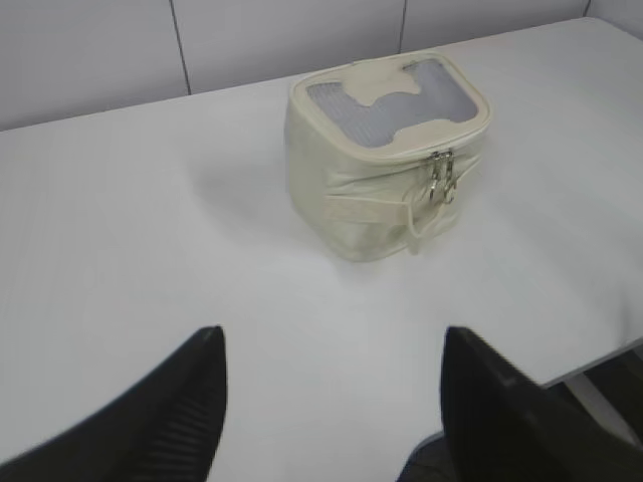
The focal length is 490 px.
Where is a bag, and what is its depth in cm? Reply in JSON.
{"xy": [352, 191], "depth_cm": 43.0}
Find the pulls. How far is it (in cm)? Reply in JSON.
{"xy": [435, 179], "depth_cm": 44.4}
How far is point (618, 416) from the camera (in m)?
0.413
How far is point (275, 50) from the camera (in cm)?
81.2
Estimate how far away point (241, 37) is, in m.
0.770
